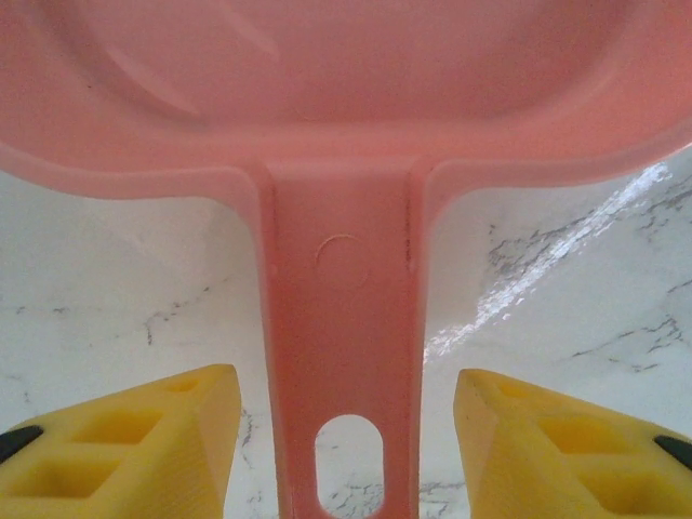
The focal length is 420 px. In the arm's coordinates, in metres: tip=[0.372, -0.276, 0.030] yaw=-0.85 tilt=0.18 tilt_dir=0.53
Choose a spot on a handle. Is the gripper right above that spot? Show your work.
Handle: pixel (342, 258)
Spot straight below the gripper: (348, 389)
Offset right in the image ~ -0.002 m
Offset up in the image ~ 0.035 m
Image right, in the arm's axes = (cos(yaw), sin(yaw)) = (cos(-0.85), sin(-0.85)) = (0.660, -0.751)
Image up, in the arm's axes = (-sin(yaw), cos(yaw)) = (0.751, 0.660)
Move = offset right * image right + offset up * image up = -0.002 * (0.660, -0.751) + 0.035 * (0.751, 0.660) = (0.025, 0.025) m
Target = tip + move = (0.372, -0.276) + (0.025, 0.025) = (0.397, -0.251) m
Distance to move = sqrt(0.025**2 + 0.025**2) = 0.035 m
Lined up (within 0.02 m)? 0.035 >= 0.02, so no
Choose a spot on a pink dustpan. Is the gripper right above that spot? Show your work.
Pink dustpan: pixel (335, 119)
Spot straight below the gripper: (348, 389)
Offset right in the image ~ -0.003 m
Offset up in the image ~ 0.057 m
Image right, in the arm's axes = (cos(yaw), sin(yaw)) = (cos(-0.85), sin(-0.85)) = (0.660, -0.751)
Image up, in the arm's axes = (-sin(yaw), cos(yaw)) = (0.751, 0.660)
Move = offset right * image right + offset up * image up = -0.003 * (0.660, -0.751) + 0.057 * (0.751, 0.660) = (0.041, 0.040) m
Target = tip + move = (0.372, -0.276) + (0.041, 0.040) = (0.413, -0.236) m
Distance to move = sqrt(0.041**2 + 0.040**2) = 0.057 m
Lined up (within 0.02 m)? 0.057 >= 0.02, so no
